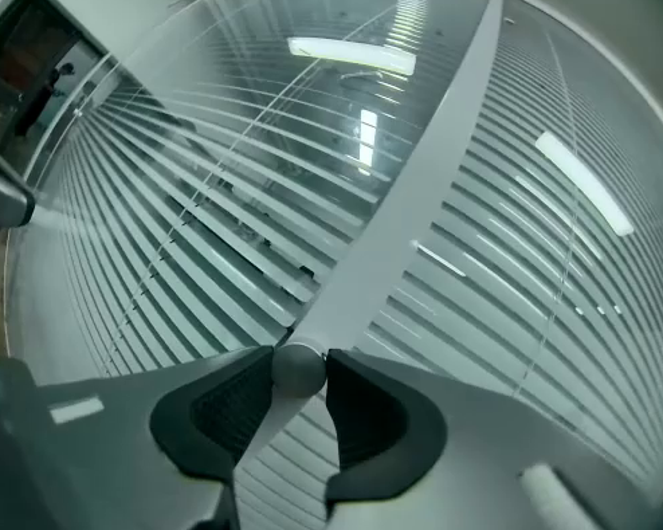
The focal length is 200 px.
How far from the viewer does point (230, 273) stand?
15.8cm

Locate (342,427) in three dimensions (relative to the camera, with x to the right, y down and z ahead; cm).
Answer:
(0.7, 7.7, 8.2)

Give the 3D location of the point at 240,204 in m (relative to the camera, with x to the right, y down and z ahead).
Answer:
(-0.083, -0.056, 0.169)

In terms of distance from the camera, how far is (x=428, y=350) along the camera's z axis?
13.1 cm

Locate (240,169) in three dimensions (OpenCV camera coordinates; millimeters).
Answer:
(-89, -96, 176)

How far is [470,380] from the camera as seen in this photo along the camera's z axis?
12.3 cm

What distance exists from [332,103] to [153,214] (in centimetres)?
24.0

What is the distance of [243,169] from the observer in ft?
0.58

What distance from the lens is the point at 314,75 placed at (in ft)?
0.62

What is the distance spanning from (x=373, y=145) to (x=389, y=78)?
109 mm

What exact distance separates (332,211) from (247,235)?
0.08m

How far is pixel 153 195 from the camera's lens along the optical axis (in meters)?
0.18

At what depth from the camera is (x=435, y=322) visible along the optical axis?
13.4 centimetres

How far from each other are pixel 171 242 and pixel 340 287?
0.18 meters

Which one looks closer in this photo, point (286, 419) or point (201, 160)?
point (286, 419)

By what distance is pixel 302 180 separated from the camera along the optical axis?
167 mm

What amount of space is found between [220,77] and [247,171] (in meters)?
0.22

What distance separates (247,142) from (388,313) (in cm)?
21.1

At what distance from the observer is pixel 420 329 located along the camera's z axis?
0.440ft

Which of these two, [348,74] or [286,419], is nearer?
[286,419]

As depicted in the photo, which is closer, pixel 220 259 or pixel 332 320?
pixel 332 320
